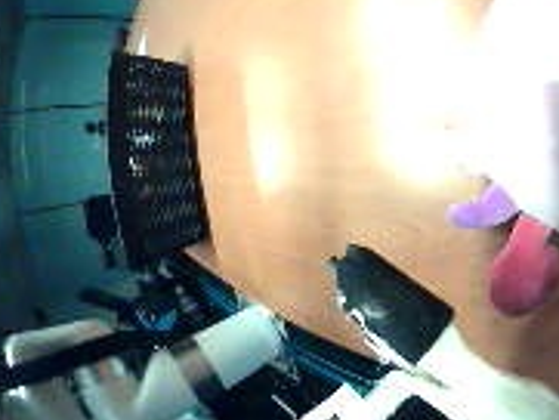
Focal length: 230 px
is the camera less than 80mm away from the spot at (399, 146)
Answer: nope
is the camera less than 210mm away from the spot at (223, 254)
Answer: nope
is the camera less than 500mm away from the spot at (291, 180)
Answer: yep
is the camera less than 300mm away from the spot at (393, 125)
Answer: yep
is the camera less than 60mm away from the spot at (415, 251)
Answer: nope
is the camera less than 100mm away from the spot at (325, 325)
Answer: nope
